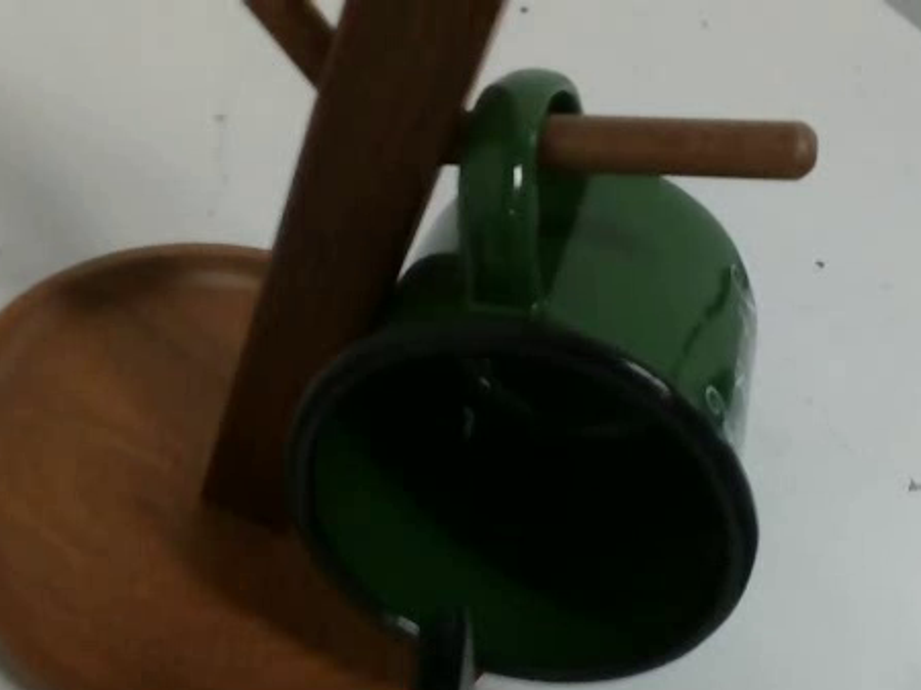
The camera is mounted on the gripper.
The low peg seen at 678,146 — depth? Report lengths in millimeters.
Estimated at 200 millimeters.
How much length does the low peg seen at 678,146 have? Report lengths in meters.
0.045 meters or so.
